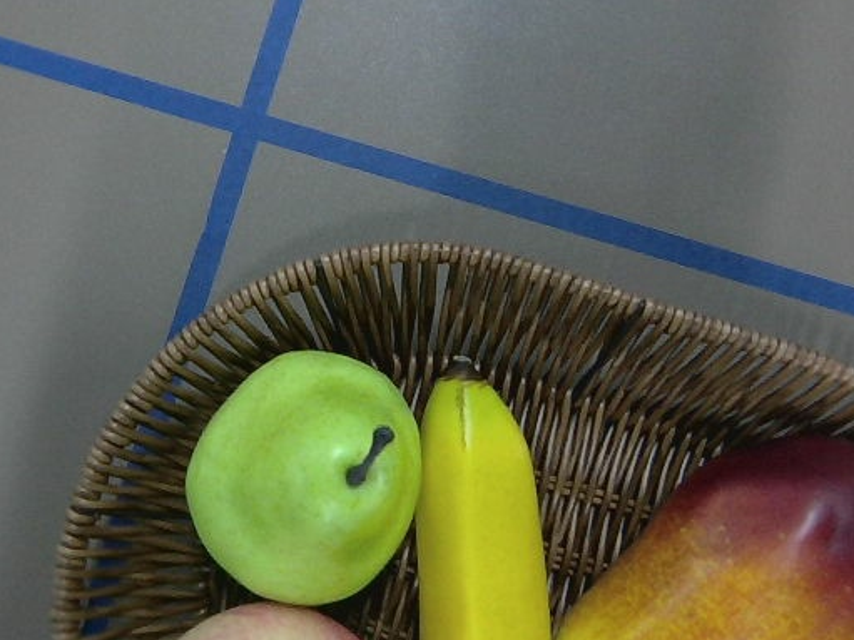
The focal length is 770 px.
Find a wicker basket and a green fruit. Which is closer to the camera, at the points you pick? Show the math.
Wicker basket: pixel (629, 388), depth: about 24.7 cm
Green fruit: pixel (301, 482), depth: about 20.6 cm
Depths: 20.6 < 24.7
Answer: green fruit
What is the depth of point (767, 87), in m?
0.28
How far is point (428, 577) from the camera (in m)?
0.23
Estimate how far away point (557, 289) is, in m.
0.23
